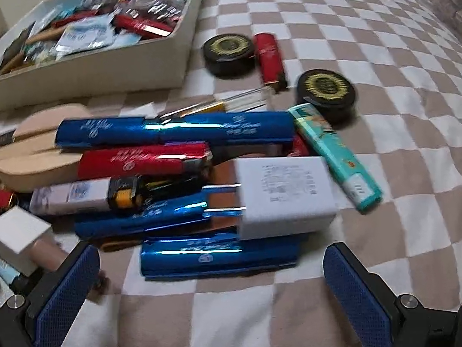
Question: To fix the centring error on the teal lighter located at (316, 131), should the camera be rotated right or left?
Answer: right

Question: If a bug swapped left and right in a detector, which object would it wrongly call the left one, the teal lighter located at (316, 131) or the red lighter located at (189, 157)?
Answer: the teal lighter

